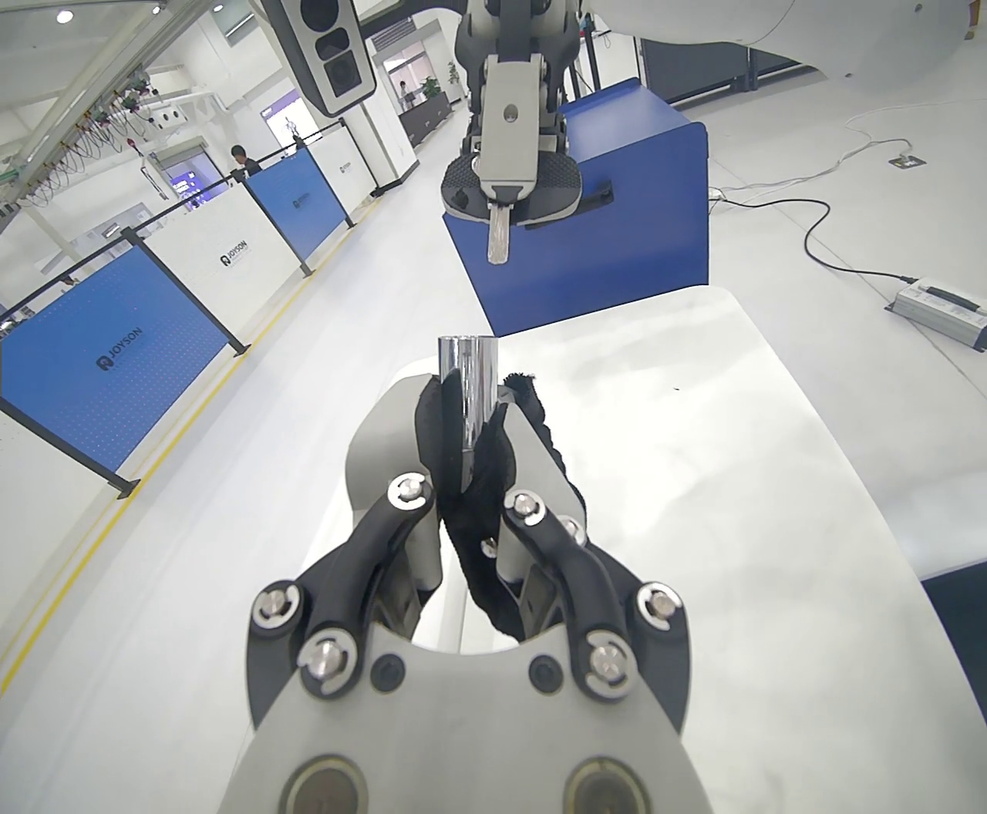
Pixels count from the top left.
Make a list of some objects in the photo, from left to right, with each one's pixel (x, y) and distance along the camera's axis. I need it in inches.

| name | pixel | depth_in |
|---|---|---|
| blue barrier panel | [98, 367] | 89.8 |
| white barrier panel | [225, 250] | 129.2 |
| blue barrier panel | [294, 193] | 163.9 |
| white barrier panel | [337, 155] | 196.9 |
| blue box | [652, 238] | 23.2 |

